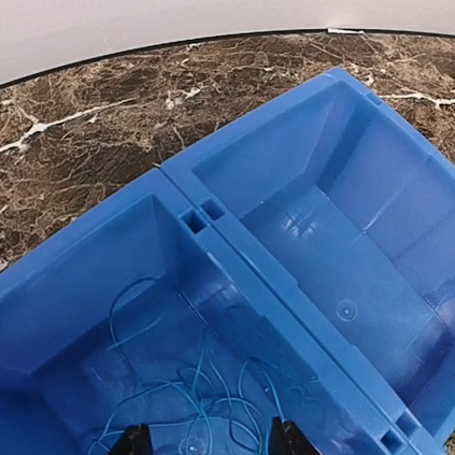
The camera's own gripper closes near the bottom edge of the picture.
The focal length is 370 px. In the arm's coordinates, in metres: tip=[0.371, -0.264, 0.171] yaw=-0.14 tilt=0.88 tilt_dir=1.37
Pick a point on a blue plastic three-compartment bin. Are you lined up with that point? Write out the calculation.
Blue plastic three-compartment bin: pixel (309, 270)
Going straight down, the gripper lands at: (194, 424)
Offset right in the picture ≈ 0.088 m
Offset up in the picture ≈ 0.111 m
Picture right, in the arm's axes = (cos(yaw), sin(yaw)) = (cos(-0.14), sin(-0.14)) = (0.990, -0.140)
Picture up, in the arm's axes = (-sin(yaw), cos(yaw)) = (0.140, 0.990)
Move = offset right * picture right + offset up * picture up = 0.088 * (0.990, -0.140) + 0.111 * (0.140, 0.990) = (0.103, 0.098) m
New position = tip + move = (0.371, -0.264) + (0.103, 0.098) = (0.474, -0.166) m
Distance to move = sqrt(0.103^2 + 0.098^2) = 0.142 m
Lined up (within 0.02 m)? 0.142 >= 0.02, so no
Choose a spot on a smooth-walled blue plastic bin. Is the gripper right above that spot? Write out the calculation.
Smooth-walled blue plastic bin: pixel (373, 238)
Going straight down, the gripper lands at: (194, 424)
Offset right in the picture ≈ 0.148 m
Offset up in the picture ≈ 0.137 m
Picture right, in the arm's axes = (cos(yaw), sin(yaw)) = (cos(-0.14), sin(-0.14)) = (0.990, -0.140)
Picture up, in the arm's axes = (-sin(yaw), cos(yaw)) = (0.140, 0.990)
Move = offset right * picture right + offset up * picture up = 0.148 * (0.990, -0.140) + 0.137 * (0.140, 0.990) = (0.166, 0.115) m
New position = tip + move = (0.371, -0.264) + (0.166, 0.115) = (0.537, -0.149) m
Distance to move = sqrt(0.166^2 + 0.115^2) = 0.202 m
Lined up (within 0.02 m)? 0.202 >= 0.02, so no
